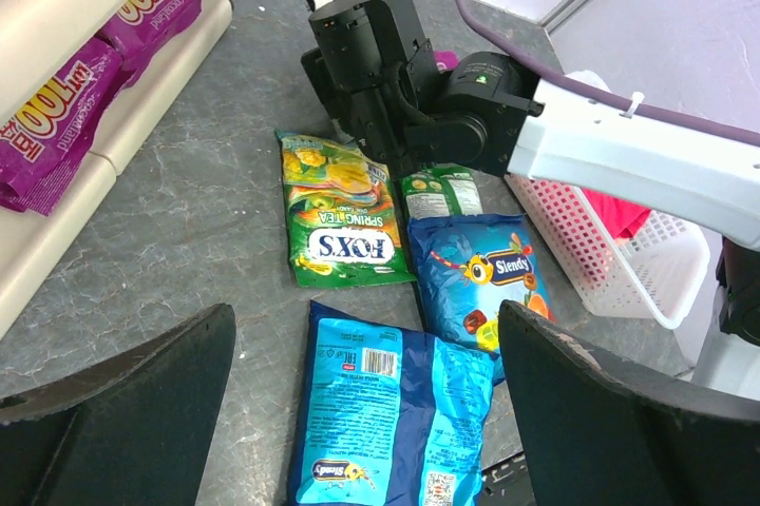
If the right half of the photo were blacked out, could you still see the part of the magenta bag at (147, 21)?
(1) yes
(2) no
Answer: (1) yes
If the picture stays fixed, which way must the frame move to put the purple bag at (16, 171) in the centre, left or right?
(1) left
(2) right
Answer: (1) left
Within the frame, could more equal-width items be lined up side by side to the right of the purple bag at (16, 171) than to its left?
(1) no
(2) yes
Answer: (2) yes
